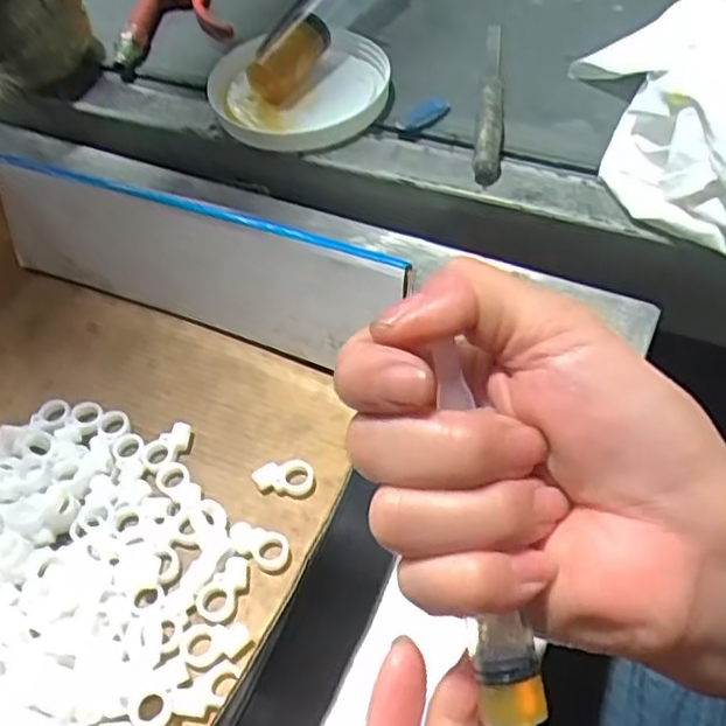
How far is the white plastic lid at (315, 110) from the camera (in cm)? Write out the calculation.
Opposite edges: (207, 99), (390, 81)
Physical span across the view ≈ 13.0 cm
Apparent span = √((390 - 207)² + (99 - 81)²) = 184 px
Focal length ≈ 770 px
Distance from the camera = focal length · physical span / apparent span = 770 · 13.0 / 184 = 54.4 cm
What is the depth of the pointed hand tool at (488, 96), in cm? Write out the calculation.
Opposite edges: (497, 24), (484, 187)
Physical span across the view ≈ 11.1 cm
Apparent span = √((497 - 484)² + (187 - 24)²) = 164 px
Distance from the camera = focal length · physical span / apparent span = 770 · 11.1 / 164 = 52.1 cm
